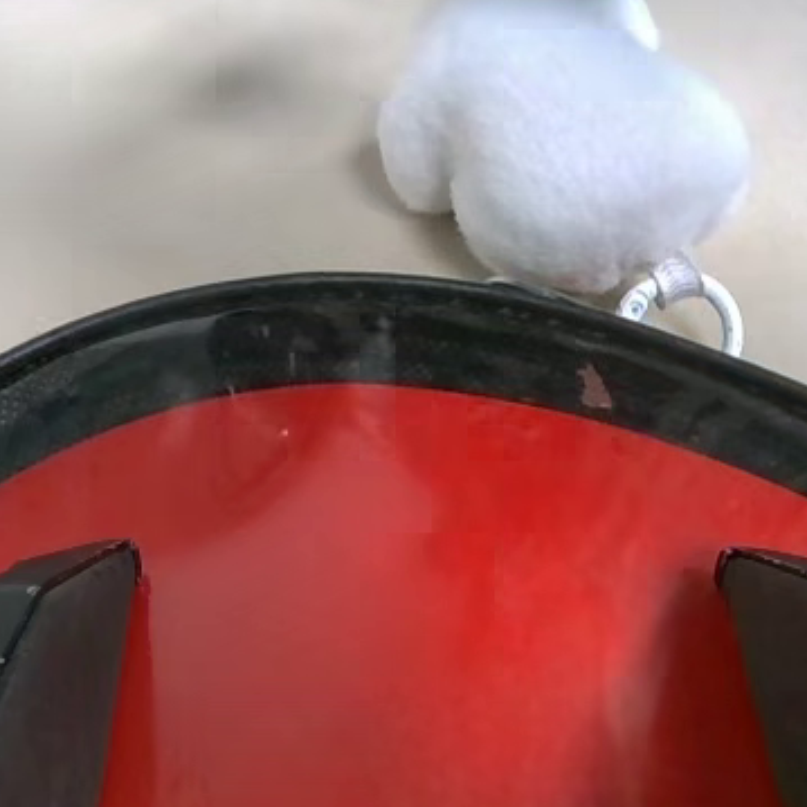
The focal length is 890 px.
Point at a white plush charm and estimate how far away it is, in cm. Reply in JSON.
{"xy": [587, 158], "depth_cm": 13.6}
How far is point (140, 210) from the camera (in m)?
0.159
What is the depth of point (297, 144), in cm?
17.0
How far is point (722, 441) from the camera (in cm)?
11.8
